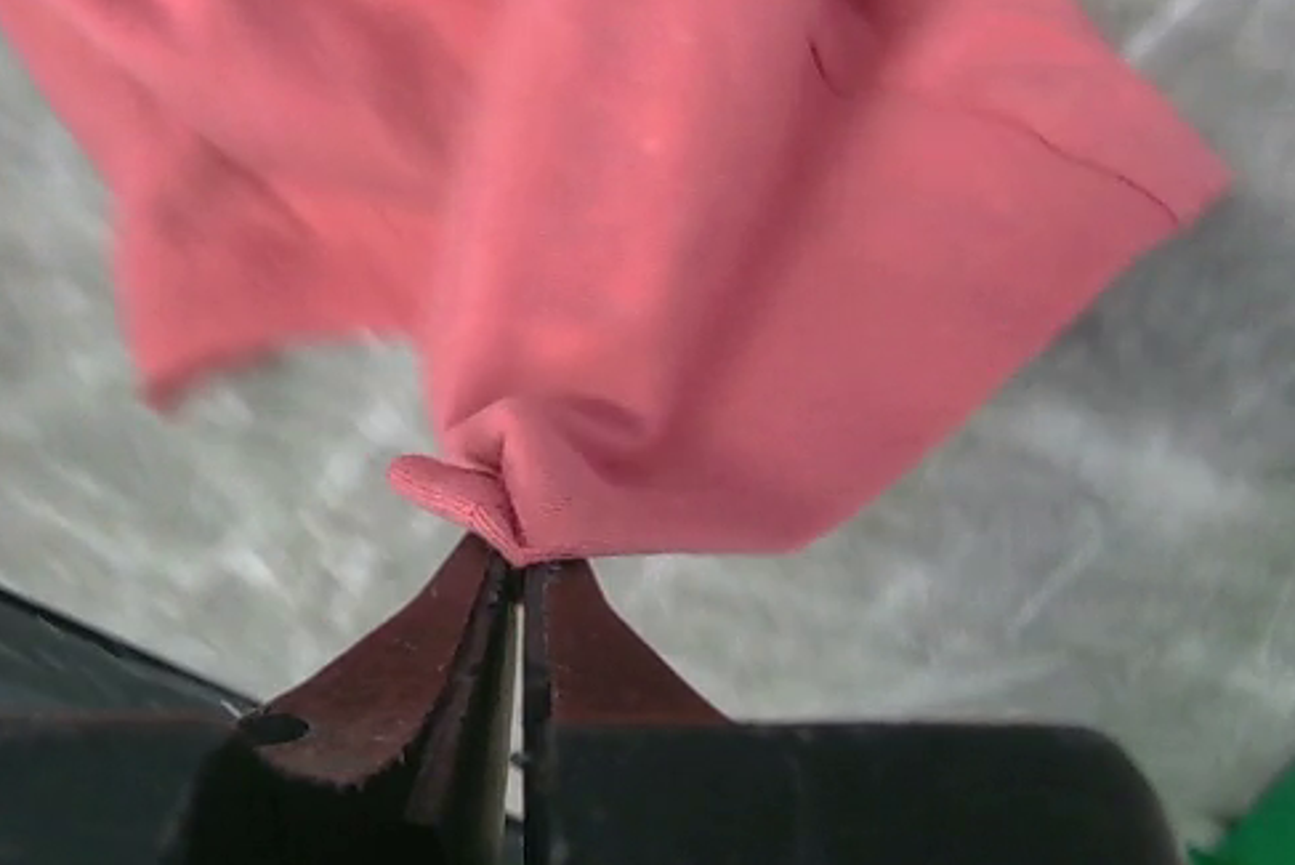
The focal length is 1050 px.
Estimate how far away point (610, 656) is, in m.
0.09
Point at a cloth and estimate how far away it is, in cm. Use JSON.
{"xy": [679, 97], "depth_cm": 21.3}
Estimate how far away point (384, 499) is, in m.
0.30
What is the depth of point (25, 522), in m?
0.35
